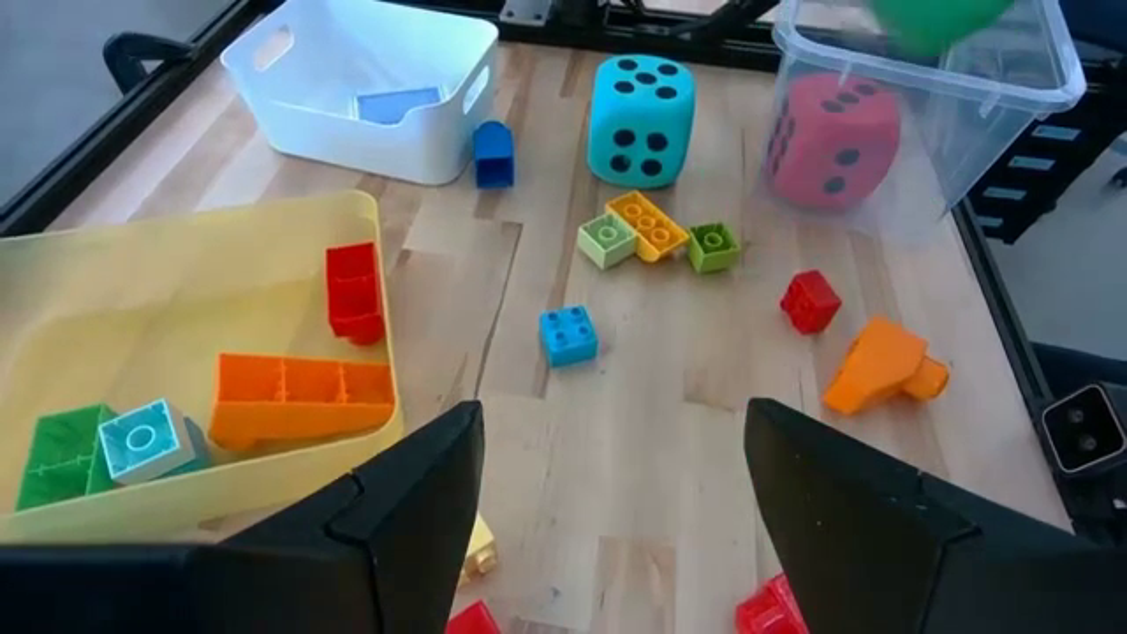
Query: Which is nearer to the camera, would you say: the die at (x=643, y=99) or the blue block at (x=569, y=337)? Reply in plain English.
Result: Of the two, the die at (x=643, y=99) and the blue block at (x=569, y=337), the one nearest the camera is the blue block.
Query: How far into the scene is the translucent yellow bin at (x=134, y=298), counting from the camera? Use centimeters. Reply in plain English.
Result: The depth of the translucent yellow bin at (x=134, y=298) is 40 centimeters.
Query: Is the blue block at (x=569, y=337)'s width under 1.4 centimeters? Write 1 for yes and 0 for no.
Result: 0
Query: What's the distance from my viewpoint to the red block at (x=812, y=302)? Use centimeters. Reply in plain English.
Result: The z-distance from the camera to the red block at (x=812, y=302) is 39 centimeters.
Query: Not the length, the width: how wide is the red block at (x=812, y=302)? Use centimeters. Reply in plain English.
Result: The red block at (x=812, y=302) measures 3 centimeters across.
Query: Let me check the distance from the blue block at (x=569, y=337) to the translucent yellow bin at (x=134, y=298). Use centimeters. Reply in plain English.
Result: The 3D distance between the blue block at (x=569, y=337) and the translucent yellow bin at (x=134, y=298) comes to 31 centimeters.
